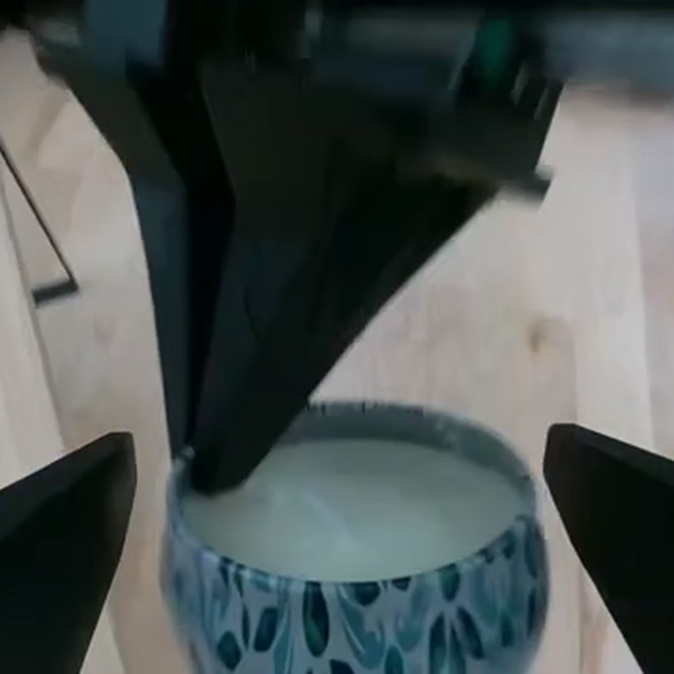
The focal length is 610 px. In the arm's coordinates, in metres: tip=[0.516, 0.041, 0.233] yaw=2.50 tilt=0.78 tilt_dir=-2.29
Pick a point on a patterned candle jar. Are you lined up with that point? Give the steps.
Patterned candle jar: pixel (352, 543)
Going straight down, the gripper lands at: (330, 457)
Error right in the image ≈ 0.001 m
Error up in the image ≈ -0.017 m
Image right, in the arm's axes = (cos(yaw), sin(yaw)) = (cos(2.50), sin(2.50)) = (-0.801, 0.598)
Image up, in the arm's axes = (-sin(yaw), cos(yaw)) = (-0.598, -0.801)
Move = error right × image right + error up × image up = 0.001 × (-0.801, 0.598) + (-0.017) × (-0.598, -0.801) = (0.009, 0.014) m
Goal = tip + move = (0.516, 0.041) + (0.009, 0.014) = (0.525, 0.055) m
Length of the move = √(0.009² + 0.014²) = 0.017 m
Lined up (within 0.02 m)? 0.017 < 0.02, so yes
